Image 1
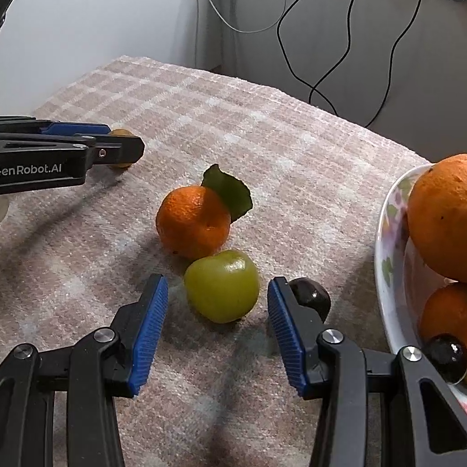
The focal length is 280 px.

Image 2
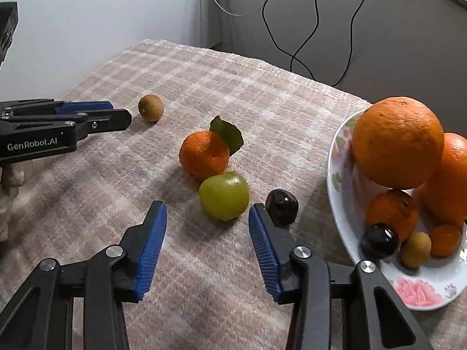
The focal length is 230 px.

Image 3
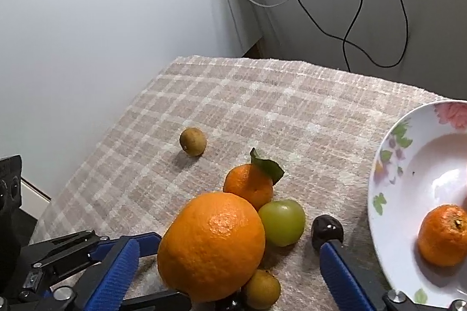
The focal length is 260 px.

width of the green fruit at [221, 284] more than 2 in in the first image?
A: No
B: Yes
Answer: A: No
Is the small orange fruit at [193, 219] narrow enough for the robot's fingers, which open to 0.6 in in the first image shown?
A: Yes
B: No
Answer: B: No
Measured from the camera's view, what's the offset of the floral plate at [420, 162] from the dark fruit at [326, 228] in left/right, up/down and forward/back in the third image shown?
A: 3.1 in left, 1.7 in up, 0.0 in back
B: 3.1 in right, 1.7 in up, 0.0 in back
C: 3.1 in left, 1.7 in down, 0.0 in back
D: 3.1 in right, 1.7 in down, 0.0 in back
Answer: B: 3.1 in right, 1.7 in up, 0.0 in back
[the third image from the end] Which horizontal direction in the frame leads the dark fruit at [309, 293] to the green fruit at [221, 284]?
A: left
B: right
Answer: A: left
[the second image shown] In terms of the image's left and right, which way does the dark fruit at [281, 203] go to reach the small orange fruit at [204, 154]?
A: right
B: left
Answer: B: left
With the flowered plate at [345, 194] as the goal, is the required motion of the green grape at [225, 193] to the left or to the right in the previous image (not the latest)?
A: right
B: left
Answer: A: right
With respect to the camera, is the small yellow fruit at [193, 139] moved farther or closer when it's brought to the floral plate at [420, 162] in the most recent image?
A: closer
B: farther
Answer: A: closer
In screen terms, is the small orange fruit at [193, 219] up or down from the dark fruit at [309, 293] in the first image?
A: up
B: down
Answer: A: up
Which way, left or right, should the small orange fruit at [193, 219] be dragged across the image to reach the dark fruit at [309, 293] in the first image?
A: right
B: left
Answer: A: right
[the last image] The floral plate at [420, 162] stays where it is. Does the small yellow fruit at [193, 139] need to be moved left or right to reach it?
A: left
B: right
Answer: B: right
